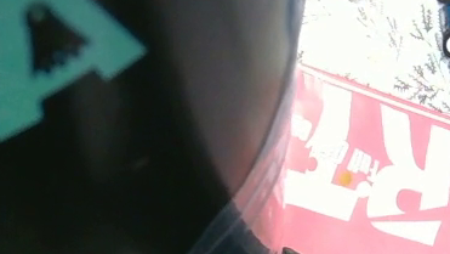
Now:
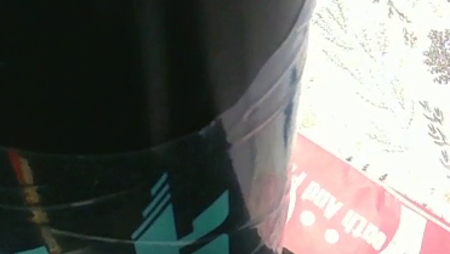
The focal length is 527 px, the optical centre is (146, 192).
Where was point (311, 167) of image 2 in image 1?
hidden
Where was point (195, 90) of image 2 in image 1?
moved
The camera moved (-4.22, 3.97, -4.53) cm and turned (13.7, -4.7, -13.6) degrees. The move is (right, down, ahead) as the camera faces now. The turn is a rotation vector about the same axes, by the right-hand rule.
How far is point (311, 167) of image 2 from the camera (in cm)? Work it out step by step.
Same point in image 1: hidden, so can't triangulate
Estimated depth: about 43.2 cm
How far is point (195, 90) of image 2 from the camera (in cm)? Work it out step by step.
Same point in image 1: it moved, so can't triangulate
Estimated depth: about 6.0 cm
